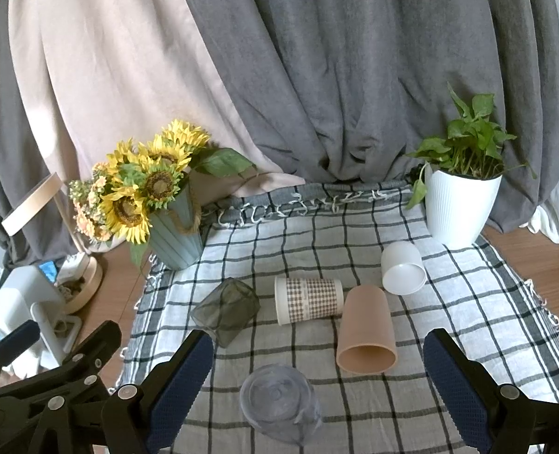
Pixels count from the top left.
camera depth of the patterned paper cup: 0.36 m
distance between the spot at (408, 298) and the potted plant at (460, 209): 0.16 m
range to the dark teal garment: no dark teal garment visible
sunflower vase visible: yes
